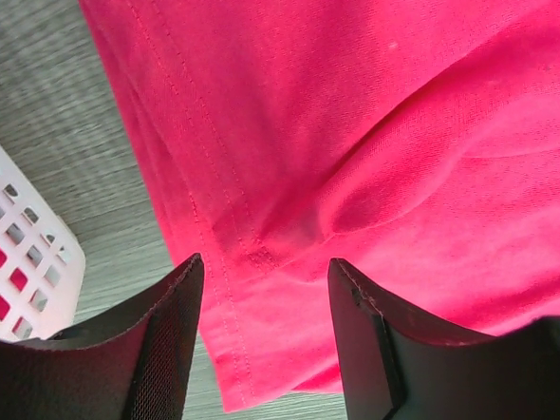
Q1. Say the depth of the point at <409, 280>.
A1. ~18.0 centimeters.

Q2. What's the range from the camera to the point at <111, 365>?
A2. ~6.0 centimeters.

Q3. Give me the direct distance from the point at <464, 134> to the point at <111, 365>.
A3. ~11.6 centimeters.

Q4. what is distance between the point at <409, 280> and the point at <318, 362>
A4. ~7.5 centimeters.

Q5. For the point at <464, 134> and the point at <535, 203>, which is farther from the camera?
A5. The point at <535, 203>.

